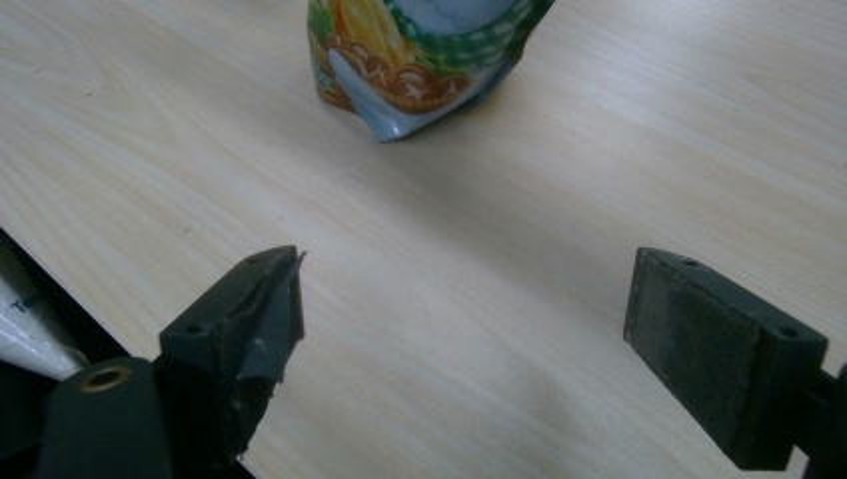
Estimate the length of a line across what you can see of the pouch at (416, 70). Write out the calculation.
True size ≈ 7.8 cm
Edges: (312, 70), (508, 70)
Size in pixels = 508 - 312 = 196 px
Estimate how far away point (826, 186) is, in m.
0.177
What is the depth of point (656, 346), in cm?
8.7
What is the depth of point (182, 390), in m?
0.062
